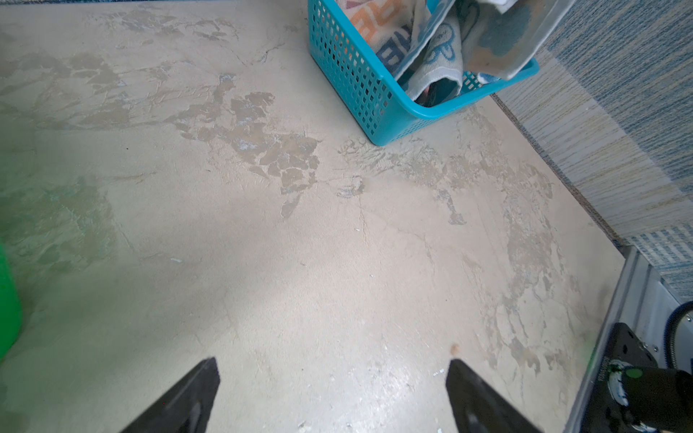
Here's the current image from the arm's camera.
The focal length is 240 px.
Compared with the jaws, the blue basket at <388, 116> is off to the right.
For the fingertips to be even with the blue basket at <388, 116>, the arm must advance 25 centimeters.
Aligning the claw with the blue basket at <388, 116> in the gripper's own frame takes 7 centimeters to the right and 5 centimeters up.
